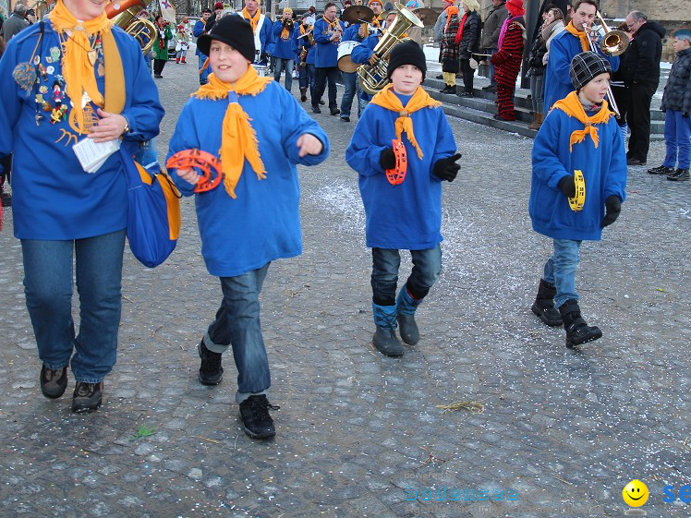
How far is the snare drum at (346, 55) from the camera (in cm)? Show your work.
Endpoints: (349, 40), (346, 73)
Real size ≈ 38.0 cm
Size in the image = √((349 − 346)² + (73 − 40)²) = 33 px
Focal length ≈ 790 px
Depth = focal length × real size ÷ size in the image = 790 × 38.0 ÷ 33 = 909.7 cm
